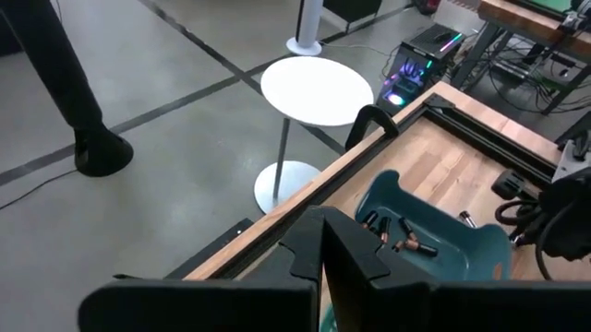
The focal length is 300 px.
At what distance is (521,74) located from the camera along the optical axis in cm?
232.8

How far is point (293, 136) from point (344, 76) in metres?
0.753

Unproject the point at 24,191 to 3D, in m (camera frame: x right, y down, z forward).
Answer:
(-1.238, 0.103, 1.340)

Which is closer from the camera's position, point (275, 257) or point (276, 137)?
point (275, 257)

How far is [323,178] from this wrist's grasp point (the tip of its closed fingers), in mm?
412

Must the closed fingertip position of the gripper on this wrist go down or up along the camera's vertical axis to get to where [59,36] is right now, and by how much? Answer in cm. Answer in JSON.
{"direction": "up", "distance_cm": 48.3}

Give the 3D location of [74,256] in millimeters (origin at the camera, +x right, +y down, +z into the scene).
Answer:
(-907, 359, 1201)

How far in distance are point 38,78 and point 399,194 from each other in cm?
228.8

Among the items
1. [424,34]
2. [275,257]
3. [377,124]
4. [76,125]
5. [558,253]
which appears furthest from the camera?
[424,34]

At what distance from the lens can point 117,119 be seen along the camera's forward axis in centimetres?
172.7

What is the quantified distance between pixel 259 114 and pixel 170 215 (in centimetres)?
86.3

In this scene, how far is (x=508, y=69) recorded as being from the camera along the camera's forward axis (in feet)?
7.699

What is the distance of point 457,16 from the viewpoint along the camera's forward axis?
3331 mm

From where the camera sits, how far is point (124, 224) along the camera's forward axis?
4.344 feet

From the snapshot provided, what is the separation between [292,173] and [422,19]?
9.749ft

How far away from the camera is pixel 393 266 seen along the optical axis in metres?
0.063

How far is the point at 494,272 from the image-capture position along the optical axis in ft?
1.339

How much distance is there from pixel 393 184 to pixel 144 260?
115.0 centimetres

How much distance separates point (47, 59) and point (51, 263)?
778 millimetres

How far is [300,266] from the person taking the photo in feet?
0.206

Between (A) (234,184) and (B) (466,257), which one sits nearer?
(B) (466,257)

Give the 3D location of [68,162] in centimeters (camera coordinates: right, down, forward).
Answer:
(-113.9, -2.9, 147.1)

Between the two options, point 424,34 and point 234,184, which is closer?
point 234,184

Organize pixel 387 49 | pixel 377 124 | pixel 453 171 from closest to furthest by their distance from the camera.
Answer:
pixel 453 171, pixel 377 124, pixel 387 49

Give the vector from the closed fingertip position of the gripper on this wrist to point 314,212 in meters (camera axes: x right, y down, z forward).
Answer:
(-0.005, -0.004, -0.010)

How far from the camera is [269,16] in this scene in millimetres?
2896

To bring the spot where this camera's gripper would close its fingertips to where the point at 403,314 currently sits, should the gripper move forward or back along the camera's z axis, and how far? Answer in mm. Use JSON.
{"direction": "back", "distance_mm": 63}
